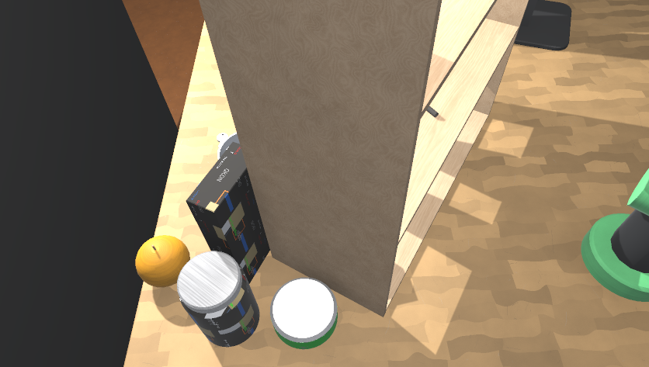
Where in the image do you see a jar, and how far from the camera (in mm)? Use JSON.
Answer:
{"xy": [218, 298], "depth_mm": 474}

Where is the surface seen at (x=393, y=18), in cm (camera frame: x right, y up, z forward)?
(3.9, 9.3, 24.9)

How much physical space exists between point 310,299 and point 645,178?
0.422 m

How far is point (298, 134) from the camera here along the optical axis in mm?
381

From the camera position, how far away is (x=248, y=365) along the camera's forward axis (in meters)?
0.552

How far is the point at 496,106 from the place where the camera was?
2.649 ft

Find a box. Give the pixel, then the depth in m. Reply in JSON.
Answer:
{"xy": [230, 212], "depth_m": 0.497}

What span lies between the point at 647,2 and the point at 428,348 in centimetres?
94.5

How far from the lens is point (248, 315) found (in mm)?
533

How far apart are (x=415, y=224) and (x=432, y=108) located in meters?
0.190

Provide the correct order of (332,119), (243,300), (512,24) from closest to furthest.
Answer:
(332,119)
(243,300)
(512,24)

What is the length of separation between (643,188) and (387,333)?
33.5 centimetres

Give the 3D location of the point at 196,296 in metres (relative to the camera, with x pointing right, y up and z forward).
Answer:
(-0.138, -0.121, 0.476)

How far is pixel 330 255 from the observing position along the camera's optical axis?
0.529 meters

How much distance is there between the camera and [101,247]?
115.1 centimetres

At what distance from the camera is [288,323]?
546 mm

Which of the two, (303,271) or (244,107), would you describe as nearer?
(244,107)

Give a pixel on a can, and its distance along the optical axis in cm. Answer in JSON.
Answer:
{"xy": [303, 313], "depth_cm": 55.3}

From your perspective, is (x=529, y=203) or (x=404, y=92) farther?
(x=529, y=203)

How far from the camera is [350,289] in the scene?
0.572 meters
